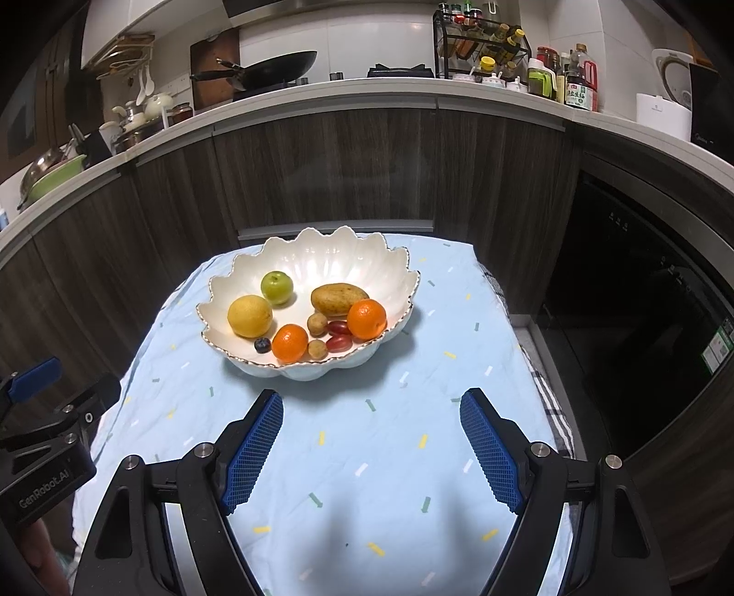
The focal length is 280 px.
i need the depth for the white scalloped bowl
Approx. 0.442 m
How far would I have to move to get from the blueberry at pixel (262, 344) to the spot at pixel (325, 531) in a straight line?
Approx. 0.225 m
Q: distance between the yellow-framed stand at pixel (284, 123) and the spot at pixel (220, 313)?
I'd need a view that shows the yellow-framed stand, and this one doesn't.
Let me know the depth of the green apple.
Approx. 0.376 m
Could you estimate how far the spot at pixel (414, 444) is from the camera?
Approx. 0.244 m
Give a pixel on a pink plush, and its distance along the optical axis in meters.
This image doesn't seem to have a pink plush in it.
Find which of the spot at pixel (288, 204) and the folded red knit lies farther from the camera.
I don't see the folded red knit anywhere in the frame.
